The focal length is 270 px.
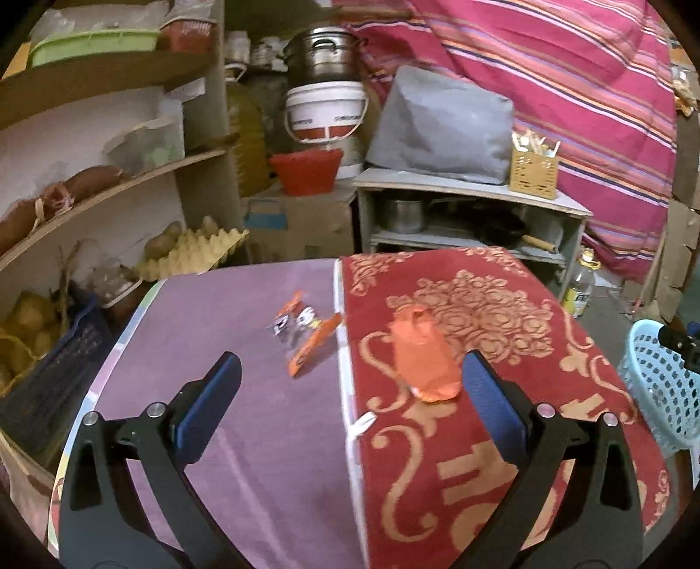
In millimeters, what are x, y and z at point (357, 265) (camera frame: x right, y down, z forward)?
(12, -21, 436)

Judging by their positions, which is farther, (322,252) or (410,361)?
(322,252)

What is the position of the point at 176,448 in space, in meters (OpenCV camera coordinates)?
(-0.050, 0.049, 0.054)

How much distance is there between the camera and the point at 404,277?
1.358ft

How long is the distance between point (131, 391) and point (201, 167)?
698 millimetres

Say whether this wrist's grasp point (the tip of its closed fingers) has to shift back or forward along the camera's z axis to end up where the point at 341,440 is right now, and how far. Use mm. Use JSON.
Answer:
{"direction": "forward", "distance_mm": 75}

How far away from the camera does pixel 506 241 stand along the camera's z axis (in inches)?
29.49

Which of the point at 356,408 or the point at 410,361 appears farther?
the point at 410,361

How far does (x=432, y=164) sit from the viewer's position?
78.6 cm

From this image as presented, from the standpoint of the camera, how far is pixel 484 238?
2.639ft

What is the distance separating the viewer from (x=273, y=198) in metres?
0.735

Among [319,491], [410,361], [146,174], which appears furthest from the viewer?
[146,174]

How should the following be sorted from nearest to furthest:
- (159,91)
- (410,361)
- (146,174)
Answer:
(410,361), (146,174), (159,91)

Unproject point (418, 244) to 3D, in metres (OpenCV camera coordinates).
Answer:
(0.221, -0.109, 0.860)

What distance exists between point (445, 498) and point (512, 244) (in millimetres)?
791

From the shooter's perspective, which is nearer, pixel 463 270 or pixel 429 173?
pixel 463 270

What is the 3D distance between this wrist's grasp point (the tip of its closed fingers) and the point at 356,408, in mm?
135

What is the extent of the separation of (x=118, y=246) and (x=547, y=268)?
1432 millimetres

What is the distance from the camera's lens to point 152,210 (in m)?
0.671

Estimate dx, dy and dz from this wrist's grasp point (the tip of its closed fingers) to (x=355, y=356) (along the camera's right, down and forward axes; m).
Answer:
(0.006, 0.052, 0.159)

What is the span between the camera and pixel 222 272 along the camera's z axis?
45.4 cm

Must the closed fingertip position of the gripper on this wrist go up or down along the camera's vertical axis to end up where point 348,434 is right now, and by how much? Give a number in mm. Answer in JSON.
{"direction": "down", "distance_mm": 103}

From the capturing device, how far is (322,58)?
68.8cm

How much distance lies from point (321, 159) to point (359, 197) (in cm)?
16.0

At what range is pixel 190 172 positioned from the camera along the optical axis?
71.6cm

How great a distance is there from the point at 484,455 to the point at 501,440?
15.8cm

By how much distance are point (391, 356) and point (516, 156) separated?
2.291 feet
